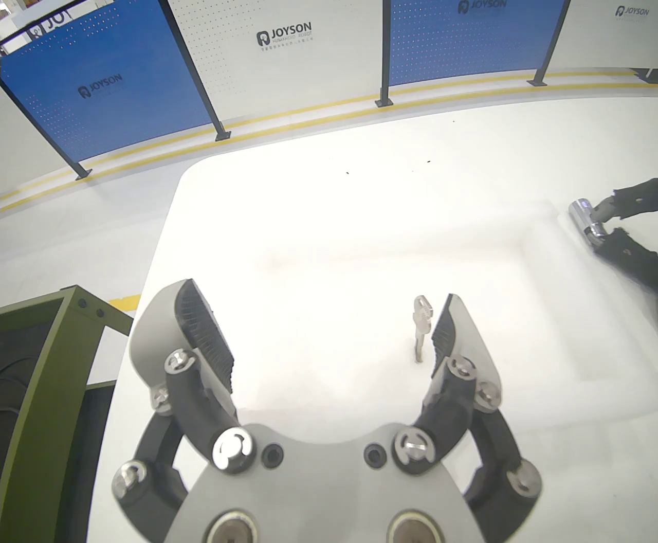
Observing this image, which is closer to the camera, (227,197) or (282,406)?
(282,406)

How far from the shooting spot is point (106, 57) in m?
1.516

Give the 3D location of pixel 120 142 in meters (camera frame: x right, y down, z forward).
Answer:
(-1.823, -1.240, 2.087)

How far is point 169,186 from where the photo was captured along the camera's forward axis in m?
1.869

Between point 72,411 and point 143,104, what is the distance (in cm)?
252.0

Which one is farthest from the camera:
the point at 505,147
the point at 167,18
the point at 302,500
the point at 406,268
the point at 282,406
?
the point at 167,18

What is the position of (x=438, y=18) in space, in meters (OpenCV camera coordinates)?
(0.848, -1.919, 1.636)

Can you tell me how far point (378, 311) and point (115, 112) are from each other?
9.128 feet

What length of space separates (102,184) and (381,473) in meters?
2.961

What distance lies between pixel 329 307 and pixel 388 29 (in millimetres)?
2452

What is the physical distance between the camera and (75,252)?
1593mm

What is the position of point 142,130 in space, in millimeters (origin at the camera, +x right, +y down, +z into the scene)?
(-1572, -1303, 2034)

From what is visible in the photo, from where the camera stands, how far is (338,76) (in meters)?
1.899

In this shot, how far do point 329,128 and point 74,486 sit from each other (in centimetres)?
222.0

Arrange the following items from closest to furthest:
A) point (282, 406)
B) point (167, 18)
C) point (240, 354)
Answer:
point (282, 406)
point (240, 354)
point (167, 18)

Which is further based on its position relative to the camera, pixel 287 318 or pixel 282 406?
pixel 287 318

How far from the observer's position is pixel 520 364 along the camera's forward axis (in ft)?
0.500

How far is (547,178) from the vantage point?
0.876 ft

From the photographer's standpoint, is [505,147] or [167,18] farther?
[167,18]

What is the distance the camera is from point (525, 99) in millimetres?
1797

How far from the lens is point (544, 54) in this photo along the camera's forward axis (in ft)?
5.861

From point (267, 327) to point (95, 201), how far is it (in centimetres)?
260.9

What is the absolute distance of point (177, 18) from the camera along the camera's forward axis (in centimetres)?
143.7
